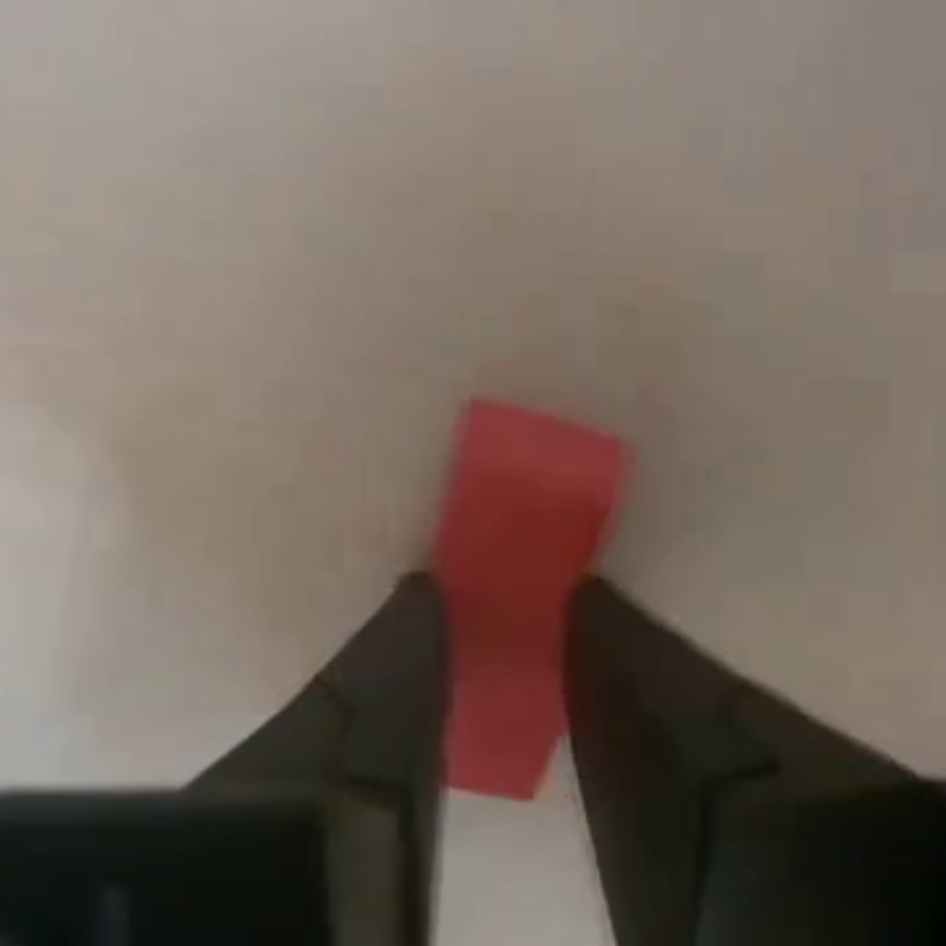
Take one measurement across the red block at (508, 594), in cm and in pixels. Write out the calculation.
Actual size ≈ 4.9 cm
Edge pixels: (465, 789), (548, 420)
Apparent size = √((548 - 465)² + (789 - 420)²) = 378 px
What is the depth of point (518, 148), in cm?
9.9
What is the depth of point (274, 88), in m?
0.098
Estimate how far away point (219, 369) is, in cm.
10.7
